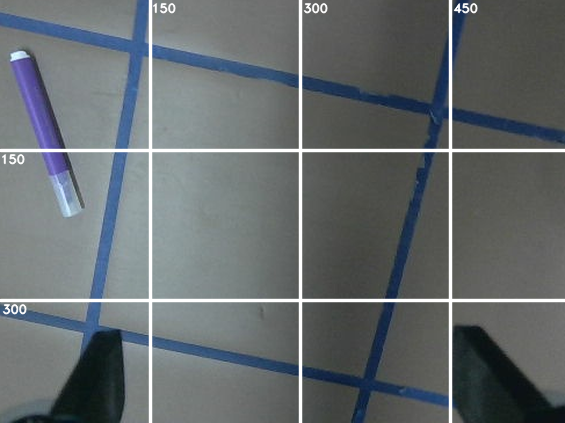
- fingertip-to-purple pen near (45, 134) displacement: 7 inches to the left, 1 inch up, 11 inches forward
